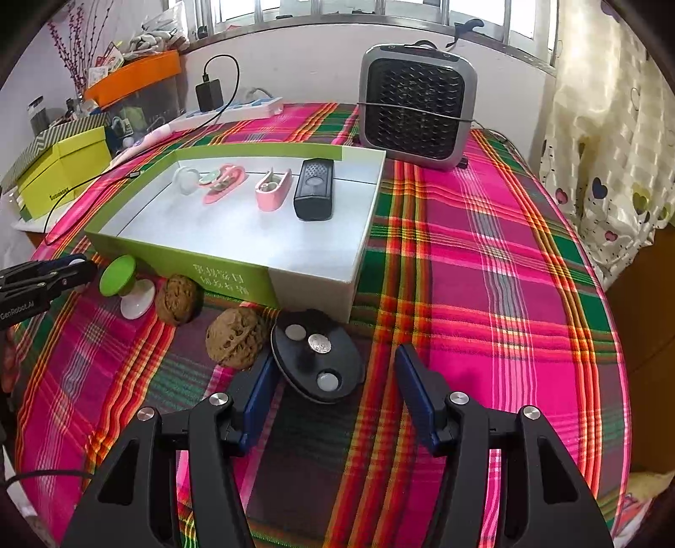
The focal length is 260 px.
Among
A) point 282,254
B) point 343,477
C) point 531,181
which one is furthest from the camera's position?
point 531,181

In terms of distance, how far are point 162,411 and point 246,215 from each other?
0.508 ft

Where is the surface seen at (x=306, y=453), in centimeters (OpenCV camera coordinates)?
(-1.3, 7.5, 9.6)

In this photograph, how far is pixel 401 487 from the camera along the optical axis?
0.084m

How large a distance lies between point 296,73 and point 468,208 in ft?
1.713

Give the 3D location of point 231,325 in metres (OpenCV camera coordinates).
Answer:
(-0.046, 0.019, 0.108)

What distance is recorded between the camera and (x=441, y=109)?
188 mm

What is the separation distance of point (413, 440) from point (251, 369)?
0.255 ft

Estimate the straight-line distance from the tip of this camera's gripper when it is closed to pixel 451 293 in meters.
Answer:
0.078

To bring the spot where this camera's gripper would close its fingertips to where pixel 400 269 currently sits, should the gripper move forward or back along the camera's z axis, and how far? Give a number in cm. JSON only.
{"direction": "forward", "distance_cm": 3.0}

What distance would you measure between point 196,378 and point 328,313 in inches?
3.12

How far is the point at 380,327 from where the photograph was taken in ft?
0.443

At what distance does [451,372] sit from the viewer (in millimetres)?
117

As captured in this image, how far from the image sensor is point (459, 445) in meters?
0.055

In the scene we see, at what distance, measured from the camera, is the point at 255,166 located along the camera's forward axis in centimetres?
23.1

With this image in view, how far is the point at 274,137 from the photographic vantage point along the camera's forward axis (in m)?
0.308

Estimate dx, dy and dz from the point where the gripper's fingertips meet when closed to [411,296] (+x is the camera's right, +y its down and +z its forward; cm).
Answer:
(4.3, -2.9, 1.8)

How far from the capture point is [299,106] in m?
0.428

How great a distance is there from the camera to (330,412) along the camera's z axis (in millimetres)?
108

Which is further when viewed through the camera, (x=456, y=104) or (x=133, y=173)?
(x=133, y=173)

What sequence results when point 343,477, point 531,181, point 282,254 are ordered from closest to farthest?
point 343,477
point 282,254
point 531,181

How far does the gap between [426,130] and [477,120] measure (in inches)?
15.44

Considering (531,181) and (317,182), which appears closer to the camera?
(317,182)

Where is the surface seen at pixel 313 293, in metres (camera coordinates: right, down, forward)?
(-0.010, 0.005, 0.121)

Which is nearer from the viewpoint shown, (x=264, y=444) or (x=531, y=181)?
(x=264, y=444)

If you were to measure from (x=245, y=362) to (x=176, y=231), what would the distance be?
147 millimetres

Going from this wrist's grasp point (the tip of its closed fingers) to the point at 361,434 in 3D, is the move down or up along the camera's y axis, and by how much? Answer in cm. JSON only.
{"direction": "down", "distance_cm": 3.1}
